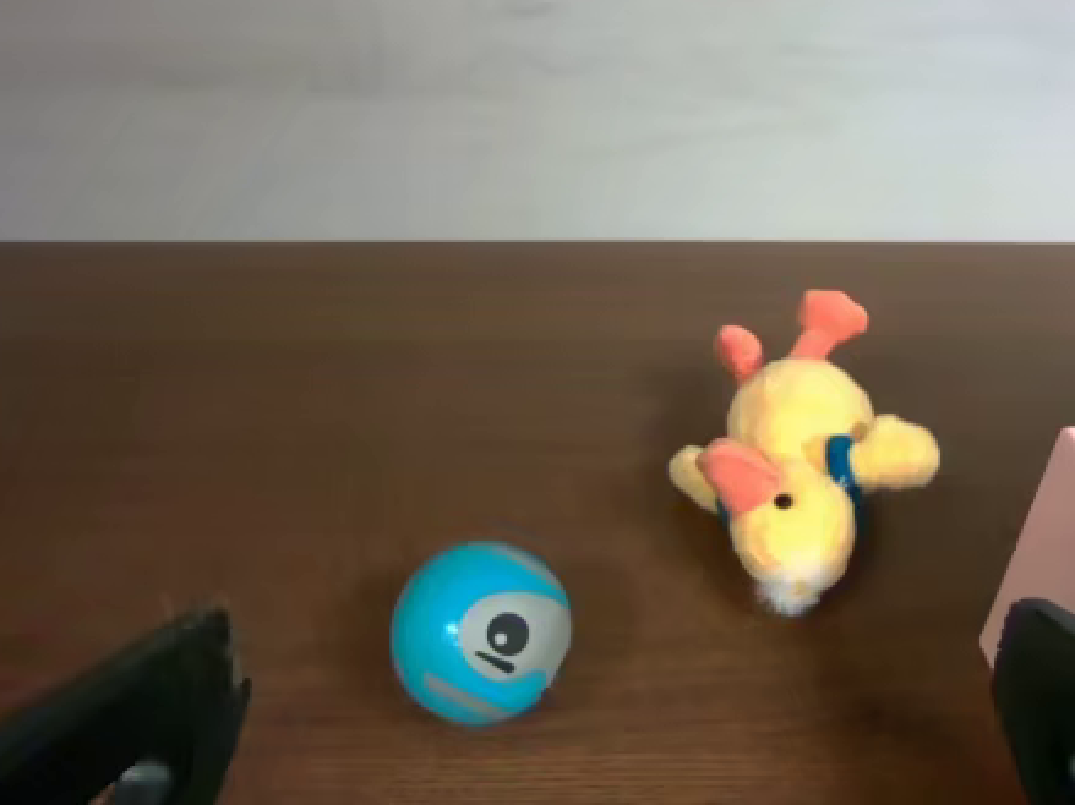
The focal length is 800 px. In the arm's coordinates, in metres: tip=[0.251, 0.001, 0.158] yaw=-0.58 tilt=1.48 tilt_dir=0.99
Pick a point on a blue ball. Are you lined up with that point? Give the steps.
Blue ball: pixel (481, 622)
Where the gripper would land if lowered vertically: below the picture
Gap right in the picture ~ -0.042 m
Gap up in the picture ~ 0.100 m
Picture right, in the arm's axes = (cos(yaw), sin(yaw)) = (cos(-0.58), sin(-0.58)) = (0.836, -0.548)
Picture up, in the arm's axes = (-sin(yaw), cos(yaw)) = (0.548, 0.836)
Move = gap right * picture right + gap up * picture up = -0.042 * (0.836, -0.548) + 0.100 * (0.548, 0.836) = (0.020, 0.107) m
Target = tip + move = (0.251, 0.001) + (0.020, 0.107) = (0.271, 0.108) m
Length of the move = sqrt(0.020**2 + 0.107**2) = 0.109 m
Lined up (within 0.02 m)? 0.109 >= 0.02, so no
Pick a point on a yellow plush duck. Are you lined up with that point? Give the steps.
Yellow plush duck: pixel (811, 451)
Where the gripper would land if lowered vertically: below the picture
Gap right in the picture ~ 0.077 m
Gap up in the picture ~ 0.198 m
Picture right, in the arm's axes = (cos(yaw), sin(yaw)) = (cos(-0.58), sin(-0.58)) = (0.836, -0.548)
Picture up, in the arm's axes = (-sin(yaw), cos(yaw)) = (0.548, 0.836)
Move = gap right * picture right + gap up * picture up = 0.077 * (0.836, -0.548) + 0.198 * (0.548, 0.836) = (0.173, 0.123) m
Target = tip + move = (0.251, 0.001) + (0.173, 0.123) = (0.424, 0.124) m
Length of the move = sqrt(0.173**2 + 0.123**2) = 0.212 m
Lined up (within 0.02 m)? 0.212 >= 0.02, so no
